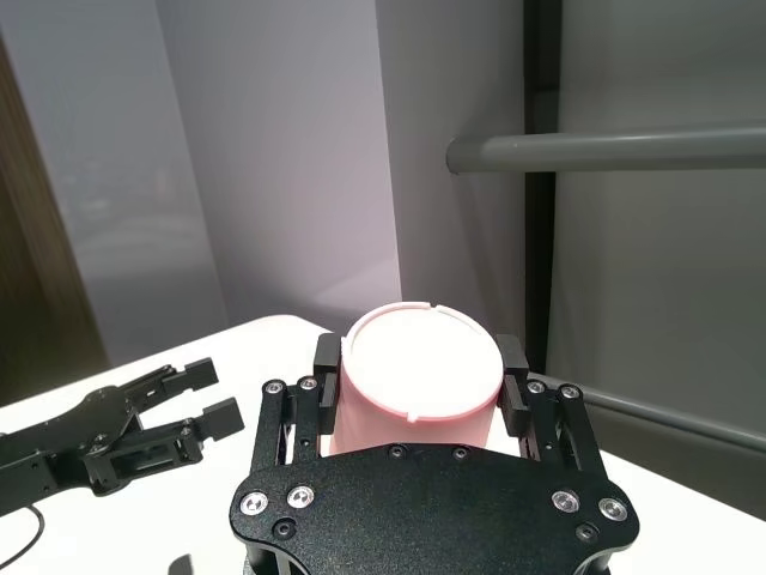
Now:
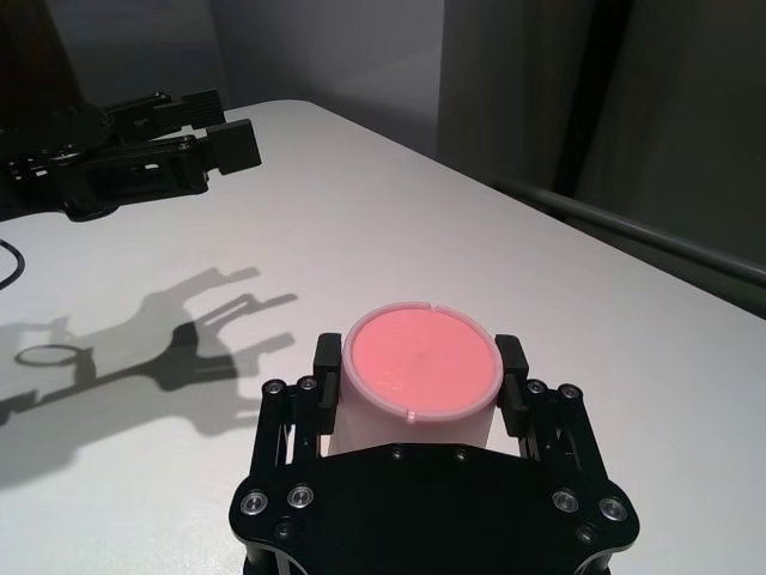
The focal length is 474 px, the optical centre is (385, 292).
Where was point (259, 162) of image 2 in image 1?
[242, 425]
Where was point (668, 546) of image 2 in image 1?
out of view
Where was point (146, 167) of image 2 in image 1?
[156, 447]
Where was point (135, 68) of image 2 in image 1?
[143, 298]
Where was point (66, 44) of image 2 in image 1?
[87, 288]
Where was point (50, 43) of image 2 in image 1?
[74, 289]
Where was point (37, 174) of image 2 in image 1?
[73, 460]
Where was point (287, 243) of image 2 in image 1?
hidden
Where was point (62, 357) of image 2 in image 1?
out of view
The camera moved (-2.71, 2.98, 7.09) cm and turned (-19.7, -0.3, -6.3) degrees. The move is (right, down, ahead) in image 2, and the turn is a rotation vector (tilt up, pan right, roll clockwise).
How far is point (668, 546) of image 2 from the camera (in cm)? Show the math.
Same point in image 1: out of view, so can't triangulate
Depth ≈ 20.7 cm
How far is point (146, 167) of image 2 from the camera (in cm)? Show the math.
Same point in image 1: (156, 447)
Lens distortion: small
With the camera's turn undone = (156, 447) rotated by (19.7, 0.3, 6.3) degrees = (162, 255)
Disparity in y = 255 - 167 = 88 px
Pixels from centre = 255 - 292 = -37 px
Depth = (focal length * move down - pixels from centre * move ahead) / disparity = (474 * 2.98 - (-37) * 7.09) / 88 = (1412.52 - (-262.33)) / 88 = 1674.85 / 88 = 19.0 cm
